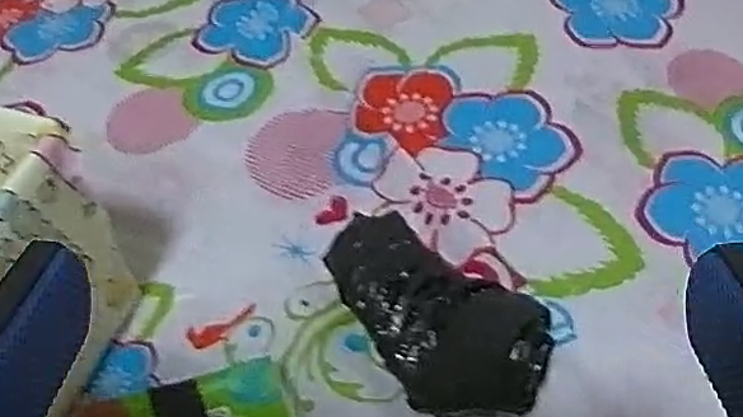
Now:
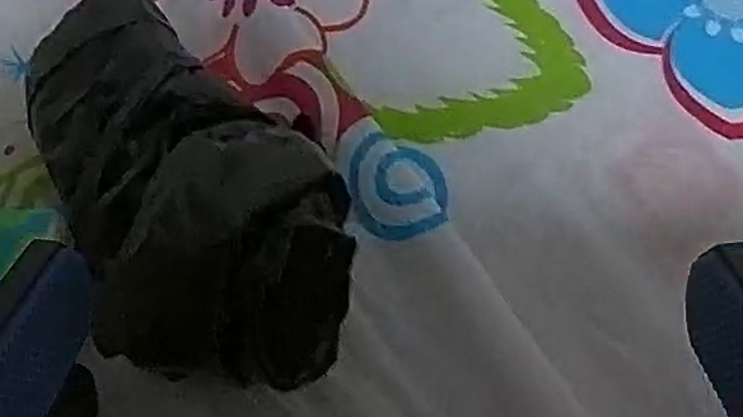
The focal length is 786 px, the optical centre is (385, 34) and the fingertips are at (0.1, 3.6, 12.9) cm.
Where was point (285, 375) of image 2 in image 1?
[520, 411]
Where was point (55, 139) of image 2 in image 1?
[366, 298]
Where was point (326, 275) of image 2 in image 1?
[544, 359]
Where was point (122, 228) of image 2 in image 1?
[418, 344]
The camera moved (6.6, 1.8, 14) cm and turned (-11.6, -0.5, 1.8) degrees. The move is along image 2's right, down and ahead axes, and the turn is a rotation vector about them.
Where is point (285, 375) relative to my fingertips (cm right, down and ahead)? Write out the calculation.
In image 1: (520, 411)
Lens distortion: too large to triangulate
Depth ~ 11.7 cm
Right of the camera ~ -1.6 cm
Down from the camera ~ 5.5 cm
From the fingertips = (right, down, depth) - fingertips = (-1.6, 5.5, 11.7) - (0.1, 3.6, 12.9) = (-1.7, 1.9, -1.2) cm
Would the fingertips close on that exact spot? maybe
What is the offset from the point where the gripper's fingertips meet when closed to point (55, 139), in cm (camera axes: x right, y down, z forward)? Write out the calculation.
In image 1: (366, 298)
Lens distortion: too large to triangulate
Depth ~ 15.2 cm
Right of the camera ~ -6.9 cm
Down from the camera ~ 2.2 cm
From the fingertips = (right, down, depth) - fingertips = (-6.9, 2.2, 15.2) - (0.1, 3.6, 12.9) = (-7.0, -1.4, 2.3) cm
Would the fingertips close on that exact spot? no
